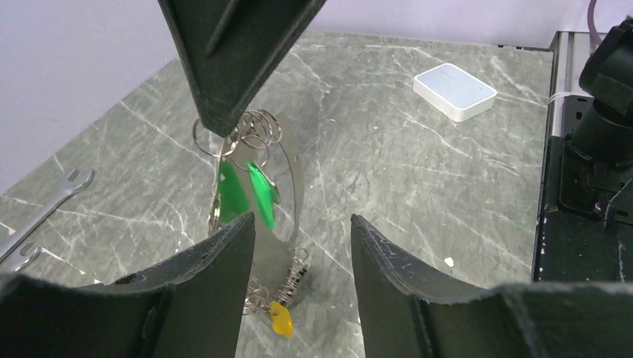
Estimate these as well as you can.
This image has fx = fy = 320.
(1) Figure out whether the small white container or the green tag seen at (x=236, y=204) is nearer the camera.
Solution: the green tag
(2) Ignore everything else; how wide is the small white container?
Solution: 4.2 inches
